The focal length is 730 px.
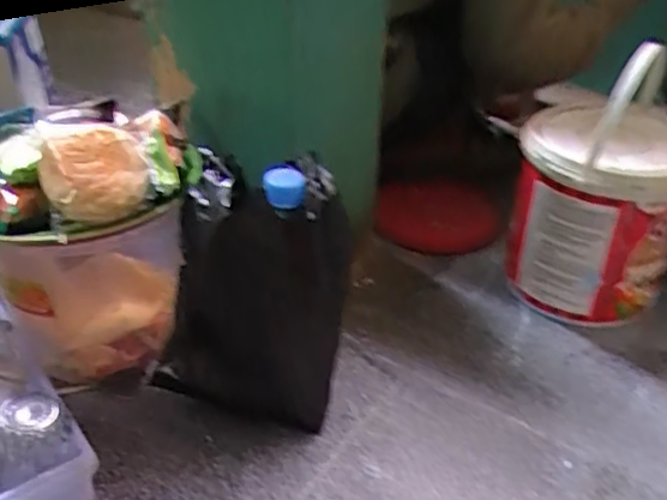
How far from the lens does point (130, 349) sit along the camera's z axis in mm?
761

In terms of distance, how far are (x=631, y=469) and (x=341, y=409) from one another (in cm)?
27.1

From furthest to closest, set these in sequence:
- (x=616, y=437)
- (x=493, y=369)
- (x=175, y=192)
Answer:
(x=493, y=369) > (x=616, y=437) > (x=175, y=192)

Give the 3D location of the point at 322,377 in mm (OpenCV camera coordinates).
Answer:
(-11, 119, 679)

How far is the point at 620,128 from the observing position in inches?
29.37

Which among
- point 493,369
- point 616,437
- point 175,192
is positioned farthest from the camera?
point 493,369

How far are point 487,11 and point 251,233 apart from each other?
0.56m

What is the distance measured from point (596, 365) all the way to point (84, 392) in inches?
20.87

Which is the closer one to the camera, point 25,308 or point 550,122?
point 25,308

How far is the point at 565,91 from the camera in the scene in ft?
3.05

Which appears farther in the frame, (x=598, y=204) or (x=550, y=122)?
(x=550, y=122)

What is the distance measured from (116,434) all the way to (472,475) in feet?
1.09

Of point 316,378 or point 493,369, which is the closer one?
point 316,378

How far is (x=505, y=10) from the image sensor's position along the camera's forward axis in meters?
0.99

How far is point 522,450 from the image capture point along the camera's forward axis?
666mm

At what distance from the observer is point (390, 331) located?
80.9cm

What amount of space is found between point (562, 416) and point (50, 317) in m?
0.50

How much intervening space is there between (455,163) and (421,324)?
0.49 metres

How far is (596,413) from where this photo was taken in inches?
28.04

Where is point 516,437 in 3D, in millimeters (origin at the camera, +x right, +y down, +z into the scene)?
(171, 175, 680)

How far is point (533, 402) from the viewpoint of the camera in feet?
2.38

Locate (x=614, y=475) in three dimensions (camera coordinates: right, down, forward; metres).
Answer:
(0.251, 0.202, 0.651)

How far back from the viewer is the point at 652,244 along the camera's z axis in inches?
29.51
